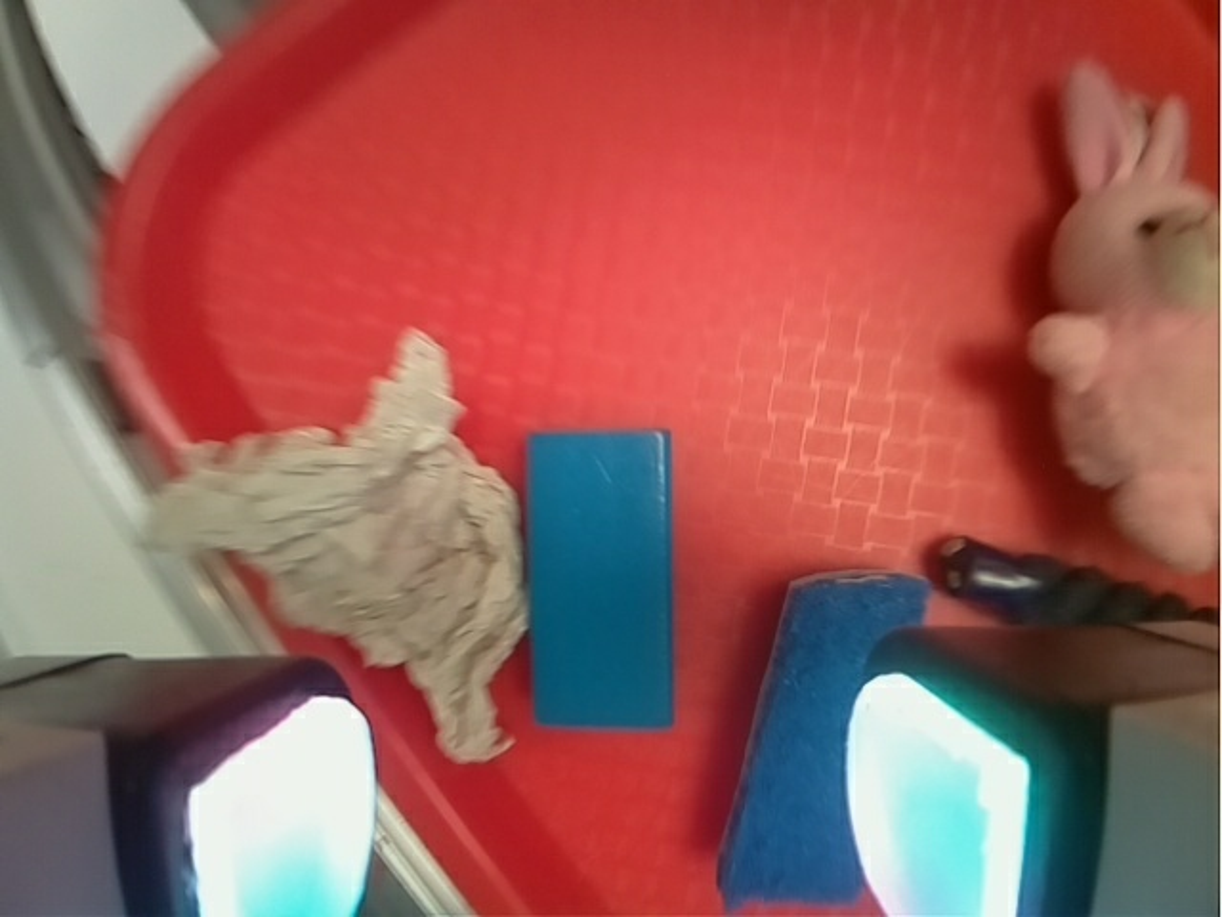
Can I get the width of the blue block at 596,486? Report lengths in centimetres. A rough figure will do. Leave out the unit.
3
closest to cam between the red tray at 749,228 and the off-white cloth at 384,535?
off-white cloth
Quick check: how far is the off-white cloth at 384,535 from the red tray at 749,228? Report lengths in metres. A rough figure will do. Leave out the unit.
0.10
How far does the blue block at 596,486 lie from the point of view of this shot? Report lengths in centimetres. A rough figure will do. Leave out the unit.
13
